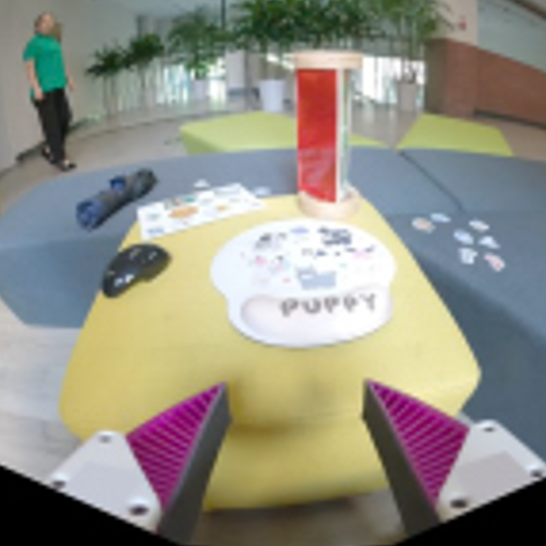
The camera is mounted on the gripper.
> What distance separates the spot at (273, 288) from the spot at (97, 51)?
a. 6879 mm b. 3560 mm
a. 6879 mm
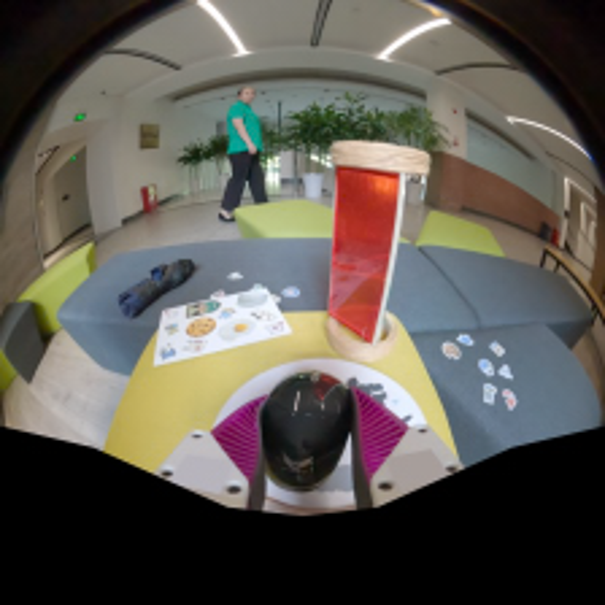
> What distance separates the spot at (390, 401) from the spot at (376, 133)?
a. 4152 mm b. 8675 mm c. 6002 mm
a. 4152 mm
